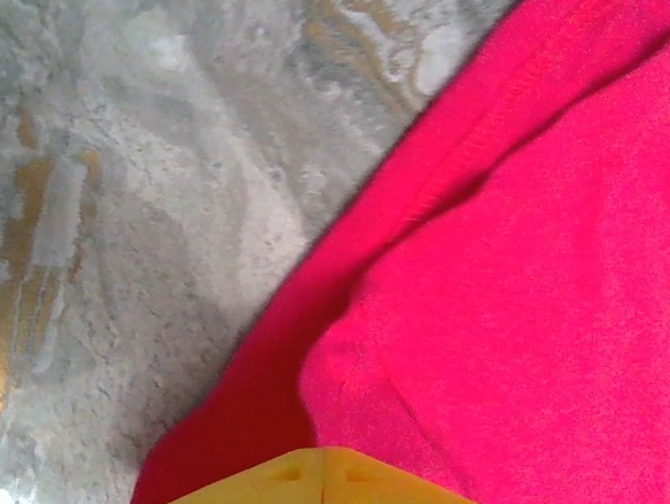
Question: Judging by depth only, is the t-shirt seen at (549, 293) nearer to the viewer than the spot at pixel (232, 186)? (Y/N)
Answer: N.

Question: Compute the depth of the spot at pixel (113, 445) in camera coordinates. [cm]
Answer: 10.8

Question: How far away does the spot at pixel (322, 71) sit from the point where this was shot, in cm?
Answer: 10.8

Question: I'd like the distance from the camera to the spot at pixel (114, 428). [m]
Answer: 0.107

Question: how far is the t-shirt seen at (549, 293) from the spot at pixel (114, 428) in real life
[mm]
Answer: 135

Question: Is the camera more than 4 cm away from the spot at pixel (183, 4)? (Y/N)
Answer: Y.

